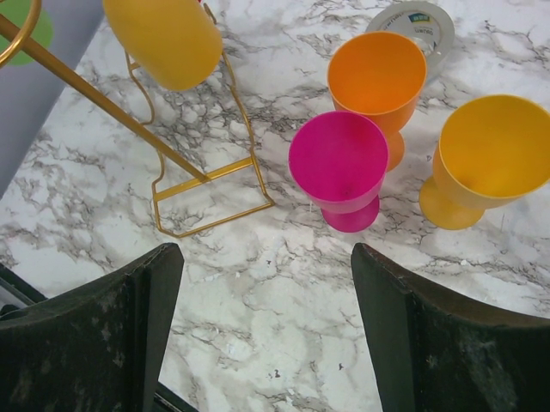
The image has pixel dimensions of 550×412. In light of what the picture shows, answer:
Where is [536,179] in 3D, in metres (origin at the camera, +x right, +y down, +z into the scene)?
(0.195, -0.022, 0.251)

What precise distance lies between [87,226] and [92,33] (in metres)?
0.401

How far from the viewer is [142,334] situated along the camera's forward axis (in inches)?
4.19

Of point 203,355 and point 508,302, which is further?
point 203,355

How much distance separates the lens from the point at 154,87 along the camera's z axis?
572mm

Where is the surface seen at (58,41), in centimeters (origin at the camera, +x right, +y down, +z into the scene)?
(-41.9, -31.9, 63.5)

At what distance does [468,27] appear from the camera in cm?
45.0

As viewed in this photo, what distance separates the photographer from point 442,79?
442 millimetres

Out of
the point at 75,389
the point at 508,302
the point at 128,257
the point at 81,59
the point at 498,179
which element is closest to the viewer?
the point at 75,389

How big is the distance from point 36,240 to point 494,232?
0.686 m

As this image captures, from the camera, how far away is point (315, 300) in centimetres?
42.1

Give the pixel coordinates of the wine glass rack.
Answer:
(103, 101)

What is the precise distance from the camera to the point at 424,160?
42.5cm

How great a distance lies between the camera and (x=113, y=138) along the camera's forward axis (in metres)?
0.572

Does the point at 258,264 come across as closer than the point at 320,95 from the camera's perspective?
Yes

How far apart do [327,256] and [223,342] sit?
6.97 inches

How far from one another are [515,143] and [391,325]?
0.878ft

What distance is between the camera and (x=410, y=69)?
1.006 ft
